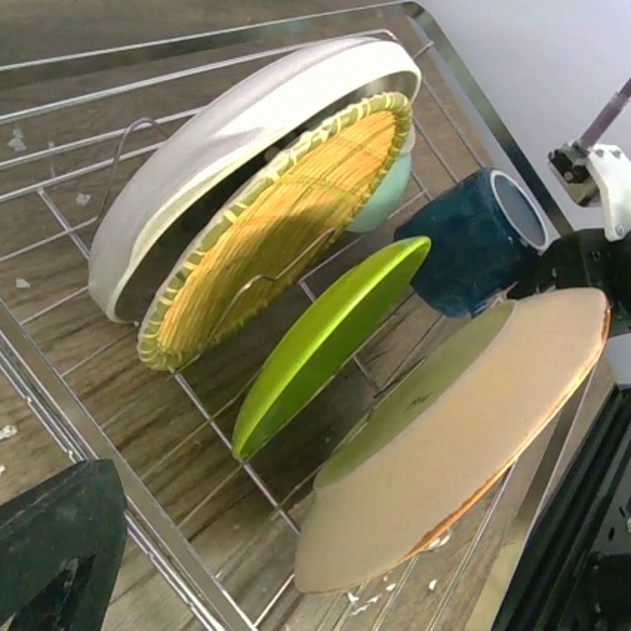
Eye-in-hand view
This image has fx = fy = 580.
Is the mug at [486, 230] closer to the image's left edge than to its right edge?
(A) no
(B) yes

A

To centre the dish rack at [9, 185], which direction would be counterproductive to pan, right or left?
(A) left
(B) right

B

